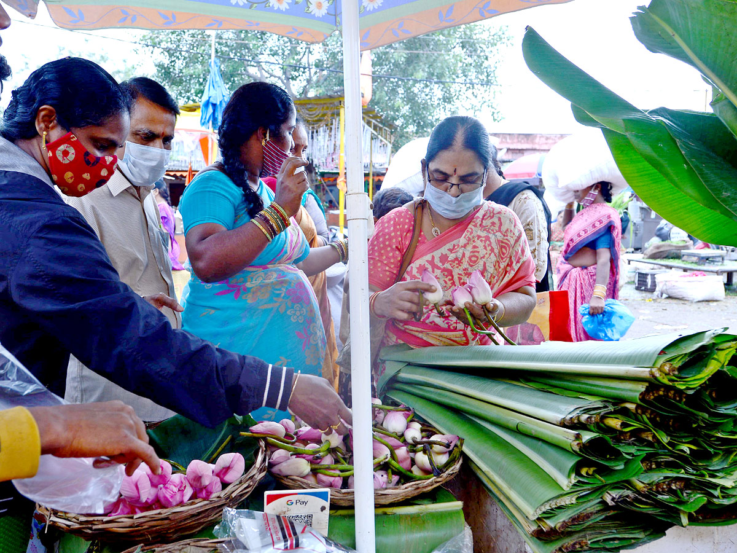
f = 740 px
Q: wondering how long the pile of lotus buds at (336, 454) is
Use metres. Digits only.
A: 0.39
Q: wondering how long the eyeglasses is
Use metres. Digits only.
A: 0.14
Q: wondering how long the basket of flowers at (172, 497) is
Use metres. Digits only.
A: 0.36
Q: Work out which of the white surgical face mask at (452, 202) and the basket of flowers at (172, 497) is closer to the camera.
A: basket of flowers
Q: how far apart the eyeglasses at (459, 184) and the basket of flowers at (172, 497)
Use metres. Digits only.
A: 1.05
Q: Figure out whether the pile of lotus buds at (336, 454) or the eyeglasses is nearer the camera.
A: pile of lotus buds
